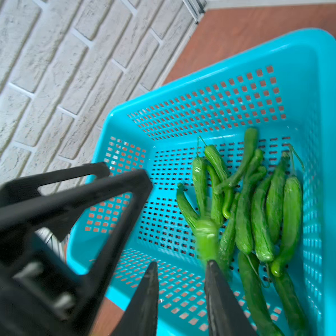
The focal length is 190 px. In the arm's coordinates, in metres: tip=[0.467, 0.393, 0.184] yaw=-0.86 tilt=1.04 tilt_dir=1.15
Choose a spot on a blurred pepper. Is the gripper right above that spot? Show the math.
Blurred pepper: at (204, 235)
Spot straight below the gripper: (265, 267)
Error right in the image ≈ -0.064 m
Error up in the image ≈ 0.031 m
Image right, in the arm's axes = (cos(yaw), sin(yaw)) = (cos(-0.86), sin(-0.86)) = (0.652, -0.758)
Image up, in the arm's axes = (-sin(yaw), cos(yaw)) = (0.758, 0.652)
Move = error right * image right + error up * image up = -0.064 * (0.652, -0.758) + 0.031 * (0.758, 0.652) = (-0.018, 0.069) m
New position = tip + move = (0.467, 0.393) + (-0.018, 0.069) = (0.449, 0.462) m
Distance to move = sqrt((-0.018)^2 + 0.069^2) = 0.071 m
Lined up (within 0.02 m)? 0.071 >= 0.02, so no
